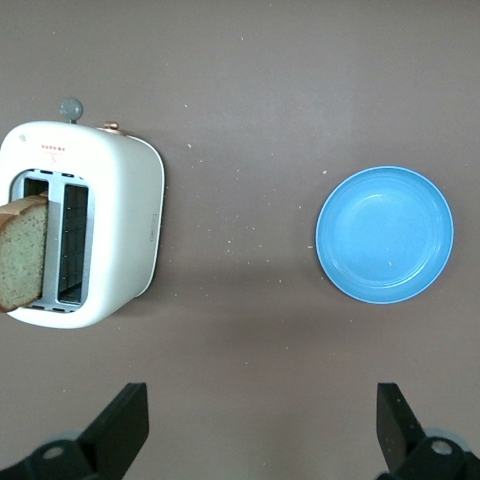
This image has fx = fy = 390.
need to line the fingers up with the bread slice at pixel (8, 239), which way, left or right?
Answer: left
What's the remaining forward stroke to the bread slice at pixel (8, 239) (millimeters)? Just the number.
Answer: 191
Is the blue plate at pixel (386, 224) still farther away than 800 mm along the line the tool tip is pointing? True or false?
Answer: False
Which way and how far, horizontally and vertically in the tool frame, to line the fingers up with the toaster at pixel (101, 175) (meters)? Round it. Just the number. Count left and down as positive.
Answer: 0.18, -0.11
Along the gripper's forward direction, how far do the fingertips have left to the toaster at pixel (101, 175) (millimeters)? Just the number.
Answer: 244
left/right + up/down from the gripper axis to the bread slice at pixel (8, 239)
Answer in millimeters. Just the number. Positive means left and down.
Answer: 245, -50
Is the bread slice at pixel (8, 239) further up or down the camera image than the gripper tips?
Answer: Up
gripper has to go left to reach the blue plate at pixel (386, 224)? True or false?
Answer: False
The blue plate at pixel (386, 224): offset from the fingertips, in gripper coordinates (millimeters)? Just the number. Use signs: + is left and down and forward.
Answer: -153, -56, 410
